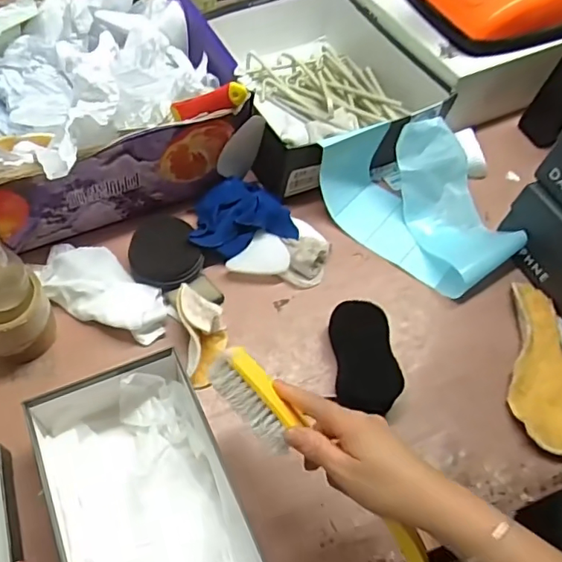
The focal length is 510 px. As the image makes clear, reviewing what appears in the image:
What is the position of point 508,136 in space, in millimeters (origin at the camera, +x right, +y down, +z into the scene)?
(318, -204, 843)

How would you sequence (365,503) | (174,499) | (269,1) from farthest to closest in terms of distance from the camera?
1. (269,1)
2. (174,499)
3. (365,503)

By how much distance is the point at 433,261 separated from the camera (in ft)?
2.25

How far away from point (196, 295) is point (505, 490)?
0.38m

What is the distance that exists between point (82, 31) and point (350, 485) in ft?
1.99

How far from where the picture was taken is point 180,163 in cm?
63.4

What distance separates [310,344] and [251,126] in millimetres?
275

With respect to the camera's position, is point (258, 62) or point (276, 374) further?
point (258, 62)

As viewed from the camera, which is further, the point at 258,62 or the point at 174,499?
the point at 258,62

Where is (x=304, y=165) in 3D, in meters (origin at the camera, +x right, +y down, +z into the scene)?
(0.022, -0.140, 0.669)

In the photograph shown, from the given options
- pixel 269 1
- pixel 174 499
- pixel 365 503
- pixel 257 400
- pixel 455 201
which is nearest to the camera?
pixel 365 503

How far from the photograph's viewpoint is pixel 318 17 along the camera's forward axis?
0.87m

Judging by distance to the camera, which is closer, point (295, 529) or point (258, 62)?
point (295, 529)

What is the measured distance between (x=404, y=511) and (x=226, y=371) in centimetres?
17.0

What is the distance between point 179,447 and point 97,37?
0.53 m

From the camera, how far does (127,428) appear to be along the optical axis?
513mm

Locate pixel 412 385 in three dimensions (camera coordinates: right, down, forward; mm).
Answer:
(139, 119, 598)

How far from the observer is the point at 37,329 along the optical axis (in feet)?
1.72

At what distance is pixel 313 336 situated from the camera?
2.050 ft

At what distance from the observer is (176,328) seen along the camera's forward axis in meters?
0.59

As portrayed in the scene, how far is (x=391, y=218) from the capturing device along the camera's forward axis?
72.7 centimetres

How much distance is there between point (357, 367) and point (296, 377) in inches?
2.60

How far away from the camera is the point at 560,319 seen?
660mm
